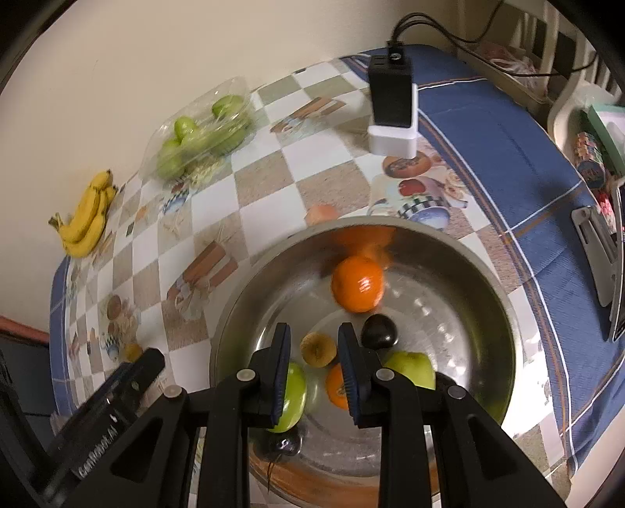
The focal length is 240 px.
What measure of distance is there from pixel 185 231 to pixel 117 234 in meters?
0.211

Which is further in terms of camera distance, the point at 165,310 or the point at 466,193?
the point at 165,310

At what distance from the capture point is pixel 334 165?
233 millimetres

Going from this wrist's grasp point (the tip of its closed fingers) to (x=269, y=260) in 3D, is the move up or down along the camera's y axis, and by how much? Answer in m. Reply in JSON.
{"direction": "up", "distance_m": 0.043}

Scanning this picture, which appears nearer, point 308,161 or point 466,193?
point 466,193

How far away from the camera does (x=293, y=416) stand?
15.0 cm

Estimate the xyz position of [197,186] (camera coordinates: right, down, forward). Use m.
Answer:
(-0.154, -0.111, 0.285)

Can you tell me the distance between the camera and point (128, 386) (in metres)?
0.097

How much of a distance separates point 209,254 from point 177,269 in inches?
1.97

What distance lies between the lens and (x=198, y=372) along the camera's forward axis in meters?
0.209

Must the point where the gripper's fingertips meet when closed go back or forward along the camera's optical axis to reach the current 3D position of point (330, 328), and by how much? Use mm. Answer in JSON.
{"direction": "forward", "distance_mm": 58}

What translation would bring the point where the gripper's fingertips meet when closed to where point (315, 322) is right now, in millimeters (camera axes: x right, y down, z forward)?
(2, 7, 62)

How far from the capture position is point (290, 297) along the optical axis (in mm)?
200

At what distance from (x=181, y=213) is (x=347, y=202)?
21.6 cm

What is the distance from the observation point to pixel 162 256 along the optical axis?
0.878 feet

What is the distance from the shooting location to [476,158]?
190 mm

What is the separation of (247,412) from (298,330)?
12.8 centimetres

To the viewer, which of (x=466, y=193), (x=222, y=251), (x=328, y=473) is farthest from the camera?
(x=222, y=251)

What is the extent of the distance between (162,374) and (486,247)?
1.182 ft

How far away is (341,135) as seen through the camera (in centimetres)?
24.4

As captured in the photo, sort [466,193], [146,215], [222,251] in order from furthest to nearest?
[146,215] > [222,251] > [466,193]

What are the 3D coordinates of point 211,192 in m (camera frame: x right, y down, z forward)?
(-0.125, -0.096, 0.272)

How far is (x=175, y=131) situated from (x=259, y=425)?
16.42 inches

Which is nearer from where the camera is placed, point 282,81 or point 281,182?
point 281,182

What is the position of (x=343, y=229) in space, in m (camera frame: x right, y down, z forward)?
(0.024, -0.029, 0.175)

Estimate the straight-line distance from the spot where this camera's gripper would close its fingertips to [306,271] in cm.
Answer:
7.6

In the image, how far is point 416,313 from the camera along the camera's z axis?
17.1 centimetres
